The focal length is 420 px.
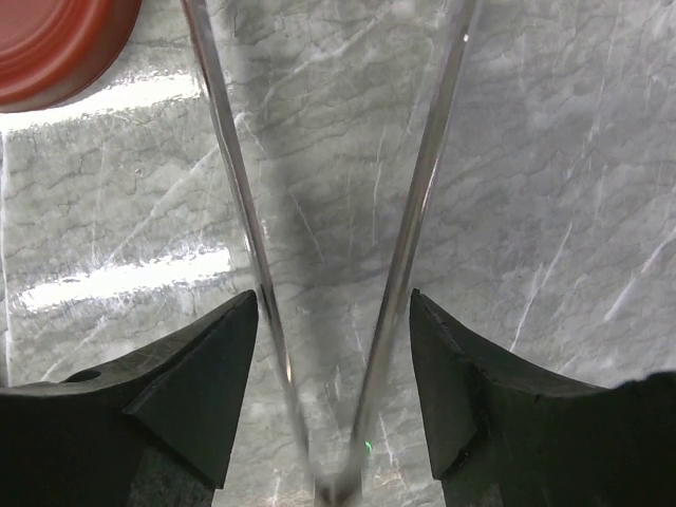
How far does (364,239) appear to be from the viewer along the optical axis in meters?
0.180

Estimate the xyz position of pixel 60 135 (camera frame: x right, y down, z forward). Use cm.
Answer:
(-10.8, -4.3, 15.5)

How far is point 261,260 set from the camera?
0.178m

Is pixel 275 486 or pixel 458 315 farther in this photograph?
pixel 275 486

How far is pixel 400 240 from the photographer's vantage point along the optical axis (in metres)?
0.182

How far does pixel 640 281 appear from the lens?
20.2cm

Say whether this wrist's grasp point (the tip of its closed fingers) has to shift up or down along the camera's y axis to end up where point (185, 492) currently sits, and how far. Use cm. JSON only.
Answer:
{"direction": "down", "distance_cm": 3.3}

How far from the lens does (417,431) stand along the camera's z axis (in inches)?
8.50

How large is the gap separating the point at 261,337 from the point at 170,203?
0.232 ft

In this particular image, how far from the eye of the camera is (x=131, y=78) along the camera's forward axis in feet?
0.498

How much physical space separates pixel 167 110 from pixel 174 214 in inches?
1.60

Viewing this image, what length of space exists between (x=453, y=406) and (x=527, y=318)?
0.437 ft

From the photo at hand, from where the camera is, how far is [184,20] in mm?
148

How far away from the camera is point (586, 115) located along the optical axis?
6.83 inches

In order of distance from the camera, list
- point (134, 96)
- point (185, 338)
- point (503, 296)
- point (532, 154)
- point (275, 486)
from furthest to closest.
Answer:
point (275, 486)
point (503, 296)
point (532, 154)
point (134, 96)
point (185, 338)

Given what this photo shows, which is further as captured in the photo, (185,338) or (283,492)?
(283,492)

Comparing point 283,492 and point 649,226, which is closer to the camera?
point 649,226

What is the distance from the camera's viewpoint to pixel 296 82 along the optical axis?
0.519 feet

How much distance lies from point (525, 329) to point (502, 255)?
42 mm

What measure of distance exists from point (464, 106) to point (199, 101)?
0.104 meters

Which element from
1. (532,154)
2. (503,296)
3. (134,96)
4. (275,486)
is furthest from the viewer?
(275,486)

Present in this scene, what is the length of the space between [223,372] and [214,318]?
0.050 feet

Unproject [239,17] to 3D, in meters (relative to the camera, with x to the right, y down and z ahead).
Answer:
(-0.039, -0.085, 0.149)

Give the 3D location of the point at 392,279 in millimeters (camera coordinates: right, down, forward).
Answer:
(21, 13, 188)

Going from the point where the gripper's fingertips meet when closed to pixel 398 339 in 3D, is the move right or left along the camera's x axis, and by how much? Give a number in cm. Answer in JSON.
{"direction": "right", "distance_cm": 3.0}

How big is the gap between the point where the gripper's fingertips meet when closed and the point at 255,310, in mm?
28

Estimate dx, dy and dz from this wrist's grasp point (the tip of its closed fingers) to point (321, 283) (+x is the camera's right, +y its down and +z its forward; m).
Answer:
(-0.005, -0.004, 0.035)
